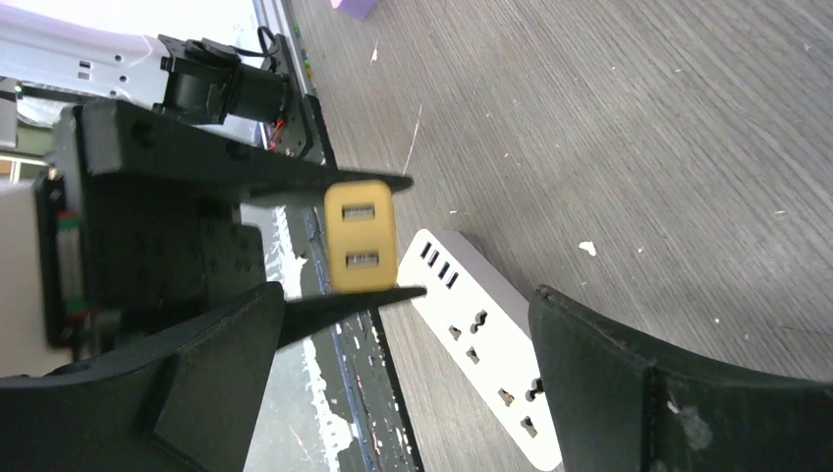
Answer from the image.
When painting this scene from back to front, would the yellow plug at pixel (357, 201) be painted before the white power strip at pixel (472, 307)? no
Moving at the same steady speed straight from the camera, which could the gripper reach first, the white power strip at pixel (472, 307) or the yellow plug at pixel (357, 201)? the yellow plug
